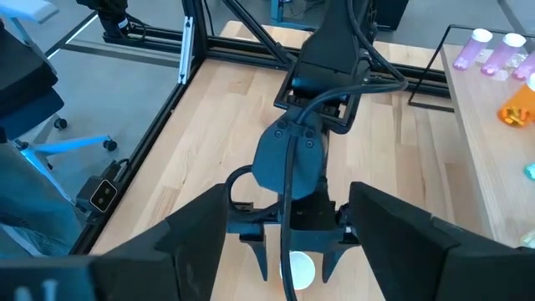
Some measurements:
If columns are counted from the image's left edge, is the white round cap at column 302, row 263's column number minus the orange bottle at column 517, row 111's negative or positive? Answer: negative
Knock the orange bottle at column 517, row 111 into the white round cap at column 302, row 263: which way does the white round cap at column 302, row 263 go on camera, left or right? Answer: left
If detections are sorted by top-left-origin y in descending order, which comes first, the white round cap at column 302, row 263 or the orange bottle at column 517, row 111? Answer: the white round cap
